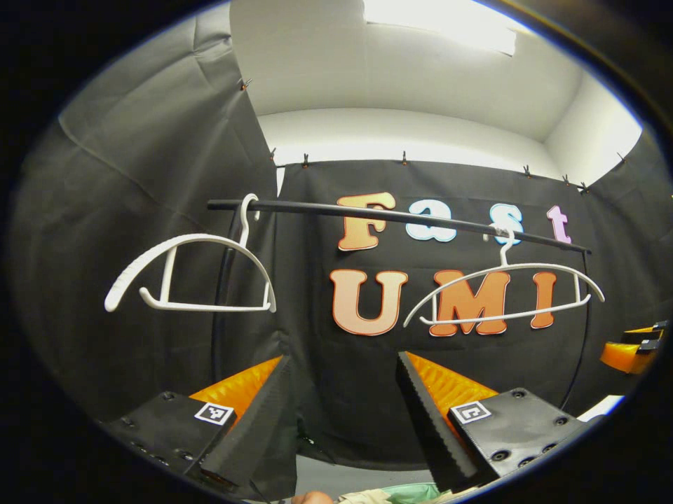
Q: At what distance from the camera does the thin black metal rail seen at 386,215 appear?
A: 13 inches
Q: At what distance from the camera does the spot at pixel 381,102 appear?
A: 61 inches
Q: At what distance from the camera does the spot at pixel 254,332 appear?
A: 30 inches
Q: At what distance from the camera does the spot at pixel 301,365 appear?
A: 33 inches
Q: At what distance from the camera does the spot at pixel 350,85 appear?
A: 54 inches
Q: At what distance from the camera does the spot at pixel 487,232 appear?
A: 13 inches
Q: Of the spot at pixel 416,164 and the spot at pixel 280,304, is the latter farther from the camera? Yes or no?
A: no
